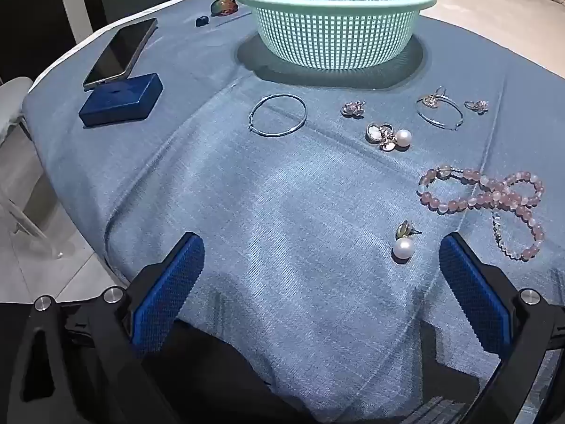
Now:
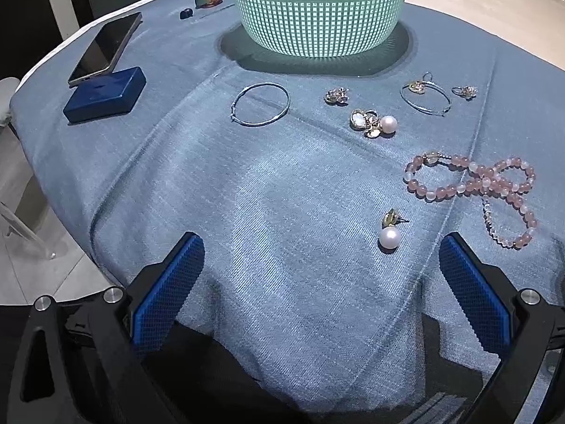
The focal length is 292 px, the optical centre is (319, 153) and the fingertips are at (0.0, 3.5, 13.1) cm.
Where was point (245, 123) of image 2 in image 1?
[263, 133]
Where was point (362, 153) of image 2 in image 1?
[377, 165]
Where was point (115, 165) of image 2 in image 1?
[130, 170]
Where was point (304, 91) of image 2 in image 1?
[321, 103]
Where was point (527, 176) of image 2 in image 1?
[536, 190]
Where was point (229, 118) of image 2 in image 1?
[246, 128]
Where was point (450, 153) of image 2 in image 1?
[462, 167]
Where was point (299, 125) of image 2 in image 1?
[316, 137]
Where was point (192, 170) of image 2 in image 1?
[209, 179]
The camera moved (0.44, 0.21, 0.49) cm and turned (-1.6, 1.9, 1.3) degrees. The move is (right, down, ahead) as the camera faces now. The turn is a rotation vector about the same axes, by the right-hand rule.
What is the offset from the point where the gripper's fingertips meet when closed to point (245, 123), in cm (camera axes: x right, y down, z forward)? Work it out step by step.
In image 1: (263, 133)
Lens distortion: small
Corrected for the turn = (263, 133) rotated by (1.6, -1.9, -1.3) degrees = (252, 126)
Parallax in x = 252 − 245 = 7 px, too small to triangulate
Estimated depth ≈ 20.0 cm
Right of the camera = (x − centre x) × depth / focal length = (245 − 319) × 20.0 / 292 = -5.1 cm
Down from the camera = (y − centre y) × depth / focal length = (123 − 153) × 20.0 / 292 = -2.1 cm
From the fingertips = (right, down, depth) − fingertips = (-5.1, -2.1, 20.0) − (0.0, 3.5, 13.1) = (-5.1, -5.6, 6.9) cm
Between the fingers? no
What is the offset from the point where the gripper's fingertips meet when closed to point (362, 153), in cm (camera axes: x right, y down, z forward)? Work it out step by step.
In image 1: (377, 165)
Lens distortion: small
Corrected for the turn = (377, 165) rotated by (1.6, -1.9, -1.3) degrees = (367, 156)
Parallax in x = 367 − 362 = 5 px, too small to triangulate
Estimated depth ≈ 18.3 cm
Right of the camera = (x − centre x) × depth / focal length = (362 − 319) × 18.3 / 292 = 2.7 cm
Down from the camera = (y − centre y) × depth / focal length = (153 − 153) × 18.3 / 292 = 0.0 cm
From the fingertips = (right, down, depth) − fingertips = (2.7, 0.0, 18.3) − (0.0, 3.5, 13.1) = (2.7, -3.5, 5.2) cm
Between the fingers? no
